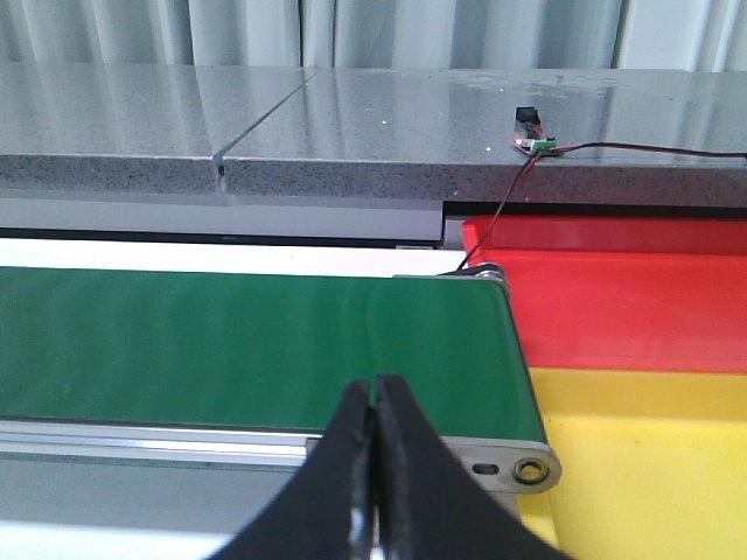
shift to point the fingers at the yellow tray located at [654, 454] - right: 16 cm, then down: 15 cm
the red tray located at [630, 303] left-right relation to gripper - right
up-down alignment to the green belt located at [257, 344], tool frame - down: 9 cm
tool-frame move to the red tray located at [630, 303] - right: 22 cm, then down: 13 cm, then forward: 36 cm
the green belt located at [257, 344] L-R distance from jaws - left: 7 cm
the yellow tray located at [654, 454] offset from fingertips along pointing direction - 18 cm
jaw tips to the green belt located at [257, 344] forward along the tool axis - 19 cm
